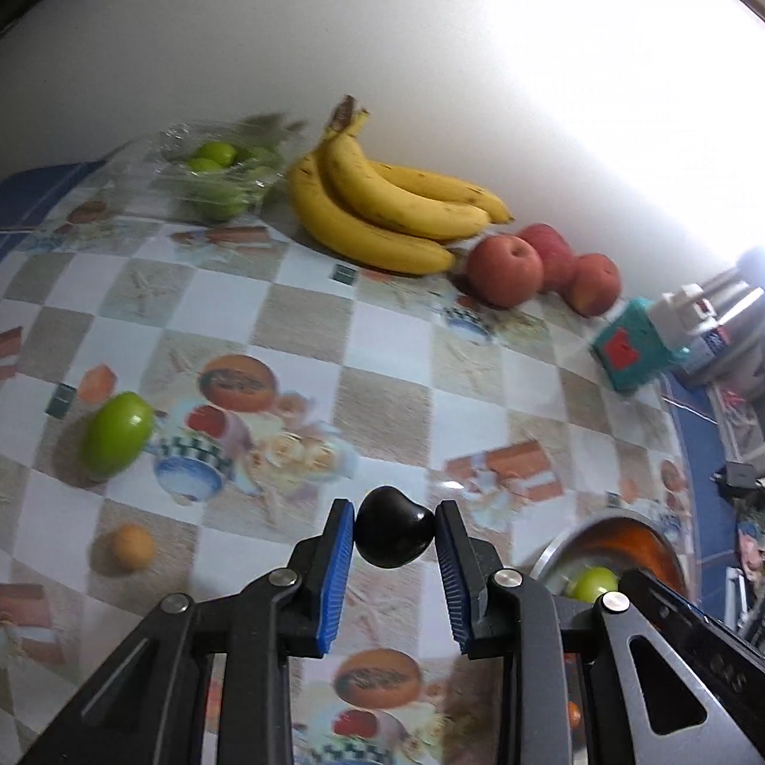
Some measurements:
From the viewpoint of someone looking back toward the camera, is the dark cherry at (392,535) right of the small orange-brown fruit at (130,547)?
No.

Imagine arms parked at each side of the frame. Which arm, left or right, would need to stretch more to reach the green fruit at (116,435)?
Right.

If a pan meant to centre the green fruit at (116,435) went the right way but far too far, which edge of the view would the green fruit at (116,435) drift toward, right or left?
Right.

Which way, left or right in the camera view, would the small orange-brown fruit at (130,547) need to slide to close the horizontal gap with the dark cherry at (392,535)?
Right.

